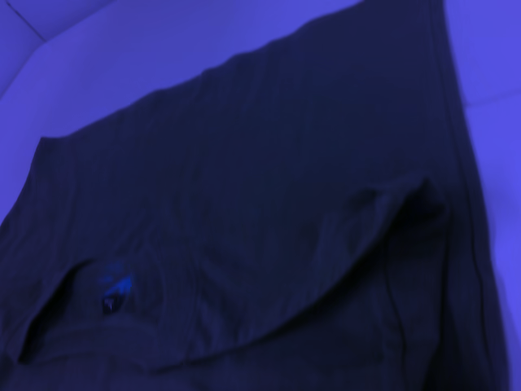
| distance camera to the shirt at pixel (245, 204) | 0.37m |
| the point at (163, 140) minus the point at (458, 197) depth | 0.23m |
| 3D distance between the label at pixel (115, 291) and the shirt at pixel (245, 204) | 0.12m |
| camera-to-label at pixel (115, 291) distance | 0.39m |
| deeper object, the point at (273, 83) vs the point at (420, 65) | The point at (273, 83) |
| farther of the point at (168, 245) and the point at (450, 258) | The point at (168, 245) |
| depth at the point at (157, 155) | 0.50m |
